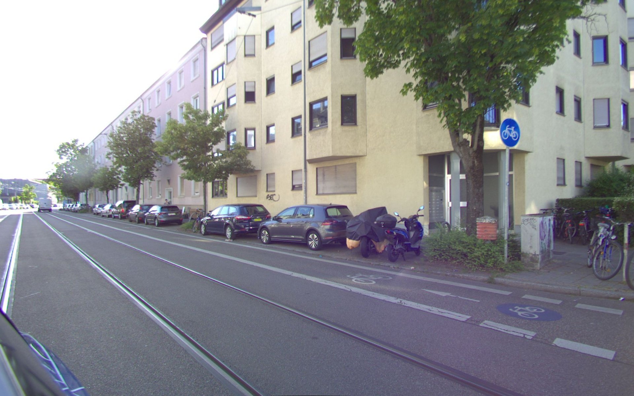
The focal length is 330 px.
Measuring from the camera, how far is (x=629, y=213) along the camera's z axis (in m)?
9.14

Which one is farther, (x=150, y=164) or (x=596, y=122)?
(x=150, y=164)

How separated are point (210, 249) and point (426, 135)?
27.0ft

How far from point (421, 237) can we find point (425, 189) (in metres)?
3.22

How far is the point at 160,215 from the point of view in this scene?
2241cm

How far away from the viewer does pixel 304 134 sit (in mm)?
16275

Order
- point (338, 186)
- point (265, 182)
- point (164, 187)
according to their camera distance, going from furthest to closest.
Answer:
point (164, 187)
point (265, 182)
point (338, 186)

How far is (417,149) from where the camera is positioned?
11.5 metres

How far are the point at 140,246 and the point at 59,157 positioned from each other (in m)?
67.5

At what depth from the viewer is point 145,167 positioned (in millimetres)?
29348

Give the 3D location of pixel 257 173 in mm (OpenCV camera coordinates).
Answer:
(-3274, -1345, 19786)

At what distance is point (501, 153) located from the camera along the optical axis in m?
10.6

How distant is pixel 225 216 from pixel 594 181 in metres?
15.3

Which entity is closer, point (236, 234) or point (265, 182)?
point (236, 234)

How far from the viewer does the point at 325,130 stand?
13781 millimetres

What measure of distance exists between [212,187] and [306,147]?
37.0 feet

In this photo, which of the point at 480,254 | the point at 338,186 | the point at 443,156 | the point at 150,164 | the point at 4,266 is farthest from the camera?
the point at 150,164

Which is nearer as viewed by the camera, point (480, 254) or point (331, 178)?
point (480, 254)

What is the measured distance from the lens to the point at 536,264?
654 centimetres

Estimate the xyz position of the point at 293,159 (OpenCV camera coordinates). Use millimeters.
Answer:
(-955, -1908, 17102)

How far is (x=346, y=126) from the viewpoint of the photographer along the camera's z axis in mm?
13524

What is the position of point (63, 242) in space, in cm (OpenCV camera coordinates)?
(-1018, 181, 1349)

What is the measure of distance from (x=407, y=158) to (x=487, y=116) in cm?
462
